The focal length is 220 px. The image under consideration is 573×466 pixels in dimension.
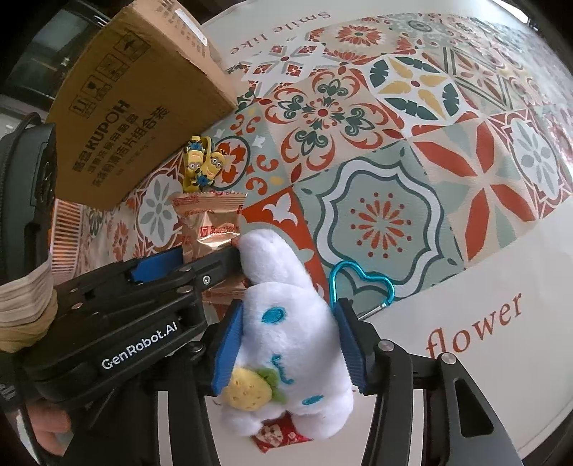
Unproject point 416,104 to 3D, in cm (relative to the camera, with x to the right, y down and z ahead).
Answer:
(10.1, -11.3, 12.7)

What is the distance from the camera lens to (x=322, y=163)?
0.147m

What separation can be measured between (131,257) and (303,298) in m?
0.221

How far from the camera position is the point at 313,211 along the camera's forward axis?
0.147 metres

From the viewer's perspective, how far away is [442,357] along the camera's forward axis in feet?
0.203

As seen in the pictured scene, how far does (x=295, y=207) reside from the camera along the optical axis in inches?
5.96

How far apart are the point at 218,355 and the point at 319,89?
20.1cm

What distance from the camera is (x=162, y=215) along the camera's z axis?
0.197m

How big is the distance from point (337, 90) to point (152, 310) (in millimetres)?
196

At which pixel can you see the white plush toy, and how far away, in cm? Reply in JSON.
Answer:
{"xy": [286, 322], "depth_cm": 9.9}

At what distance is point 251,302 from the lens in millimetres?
107

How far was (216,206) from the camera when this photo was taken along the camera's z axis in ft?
0.443

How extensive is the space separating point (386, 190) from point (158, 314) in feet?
0.465

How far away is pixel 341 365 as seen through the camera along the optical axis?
0.098 m

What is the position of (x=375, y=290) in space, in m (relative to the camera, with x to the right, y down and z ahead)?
(0.054, 0.027, 0.130)

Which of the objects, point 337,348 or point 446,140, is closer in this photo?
point 337,348

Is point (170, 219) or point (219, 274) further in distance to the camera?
point (170, 219)

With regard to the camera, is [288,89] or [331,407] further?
[288,89]
